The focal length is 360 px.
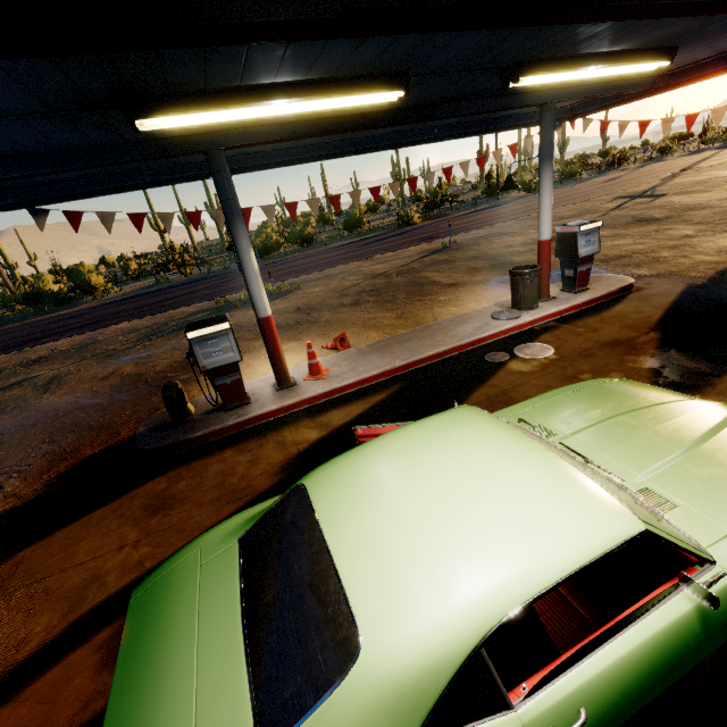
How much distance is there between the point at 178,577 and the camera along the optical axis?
8.07 feet

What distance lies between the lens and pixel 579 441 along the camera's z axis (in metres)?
2.95

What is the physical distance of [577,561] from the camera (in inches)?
66.6

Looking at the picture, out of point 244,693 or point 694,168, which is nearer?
point 244,693

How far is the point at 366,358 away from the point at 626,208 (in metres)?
17.3

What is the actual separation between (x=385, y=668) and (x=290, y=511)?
1.09m

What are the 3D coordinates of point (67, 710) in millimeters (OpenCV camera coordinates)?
(-2250, 2638, 2764)

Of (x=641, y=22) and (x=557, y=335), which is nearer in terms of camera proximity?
(x=641, y=22)

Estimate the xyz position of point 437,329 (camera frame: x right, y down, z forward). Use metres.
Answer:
(1.64, -0.74, 8.02)

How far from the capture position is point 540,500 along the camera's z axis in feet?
6.42

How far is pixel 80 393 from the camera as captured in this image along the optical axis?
29.1 ft

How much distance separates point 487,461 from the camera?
7.44 feet

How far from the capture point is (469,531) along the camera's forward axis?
1.85m

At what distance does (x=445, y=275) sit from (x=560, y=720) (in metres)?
12.0

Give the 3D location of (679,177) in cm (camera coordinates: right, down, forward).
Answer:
(2011, -1181, 2311)

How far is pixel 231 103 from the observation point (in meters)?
3.68

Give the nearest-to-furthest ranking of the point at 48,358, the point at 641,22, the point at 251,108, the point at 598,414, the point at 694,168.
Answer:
the point at 598,414
the point at 251,108
the point at 641,22
the point at 48,358
the point at 694,168

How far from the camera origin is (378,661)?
58.9 inches

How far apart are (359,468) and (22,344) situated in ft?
60.3

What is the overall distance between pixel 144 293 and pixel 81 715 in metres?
23.0

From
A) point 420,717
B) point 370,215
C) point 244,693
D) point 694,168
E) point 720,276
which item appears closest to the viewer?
point 420,717

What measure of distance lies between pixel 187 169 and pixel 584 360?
319 inches
